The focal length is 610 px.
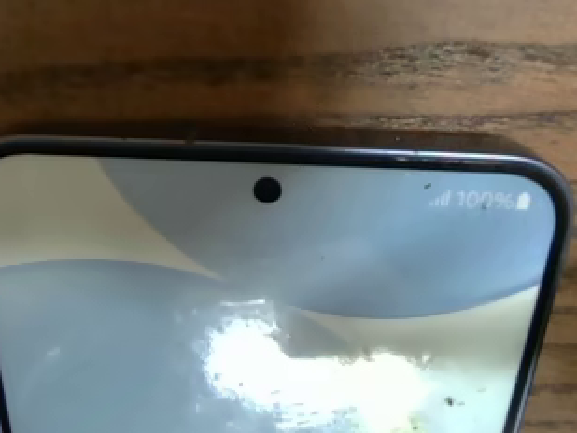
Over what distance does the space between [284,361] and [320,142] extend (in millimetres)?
31

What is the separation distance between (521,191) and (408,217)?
1.5 centimetres

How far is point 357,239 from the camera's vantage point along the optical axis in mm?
79

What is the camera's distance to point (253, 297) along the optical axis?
8.2 centimetres

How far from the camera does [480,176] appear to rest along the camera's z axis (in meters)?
0.077

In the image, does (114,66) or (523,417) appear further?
(523,417)

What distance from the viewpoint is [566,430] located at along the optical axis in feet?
0.328

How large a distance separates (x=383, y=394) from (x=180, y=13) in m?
0.059

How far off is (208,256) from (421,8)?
0.041 m

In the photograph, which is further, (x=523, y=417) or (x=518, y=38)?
(x=523, y=417)

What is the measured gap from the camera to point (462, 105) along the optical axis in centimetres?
7.7

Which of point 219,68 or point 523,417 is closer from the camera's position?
point 219,68

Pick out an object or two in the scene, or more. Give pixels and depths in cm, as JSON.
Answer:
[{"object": "phone", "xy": [269, 346], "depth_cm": 8.5}]

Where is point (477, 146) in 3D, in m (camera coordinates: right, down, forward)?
(0.025, -0.009, 0.079)

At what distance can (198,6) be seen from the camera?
2.82 inches

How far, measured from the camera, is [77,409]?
0.293 feet

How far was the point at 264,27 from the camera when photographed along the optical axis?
73mm

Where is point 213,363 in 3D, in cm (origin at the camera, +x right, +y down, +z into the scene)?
(-1.1, 2.1, 8.6)
